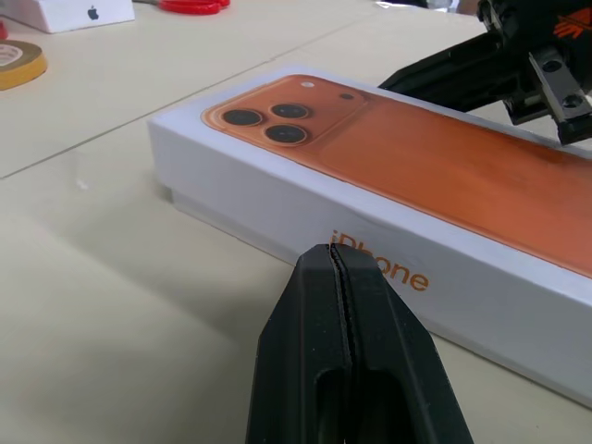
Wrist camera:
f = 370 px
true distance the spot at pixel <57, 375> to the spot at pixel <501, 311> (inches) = 4.7
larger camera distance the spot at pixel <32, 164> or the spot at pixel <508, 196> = spot at pixel <32, 164>
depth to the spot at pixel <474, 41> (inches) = 6.5
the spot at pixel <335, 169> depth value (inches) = 4.4
